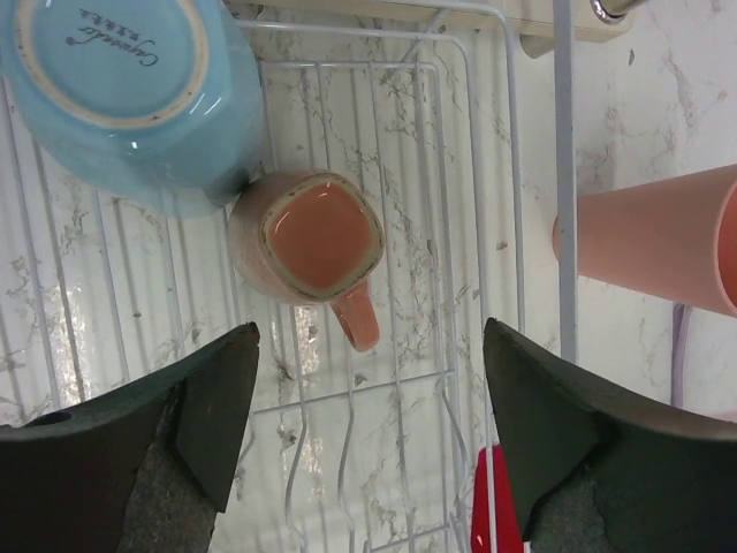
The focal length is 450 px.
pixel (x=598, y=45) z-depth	33.9 cm
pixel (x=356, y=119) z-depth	27.9 cm
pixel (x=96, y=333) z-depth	24.1 cm
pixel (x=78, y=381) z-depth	24.0 cm
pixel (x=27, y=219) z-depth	22.4 cm
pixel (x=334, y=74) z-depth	27.1 cm
